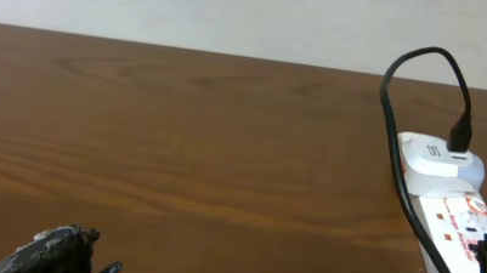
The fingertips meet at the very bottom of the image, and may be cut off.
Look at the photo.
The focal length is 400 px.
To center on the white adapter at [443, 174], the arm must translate right.
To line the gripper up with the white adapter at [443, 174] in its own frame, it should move 13.8 cm to the right and 11.0 cm down.
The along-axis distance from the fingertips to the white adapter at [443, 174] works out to 21.2 cm.
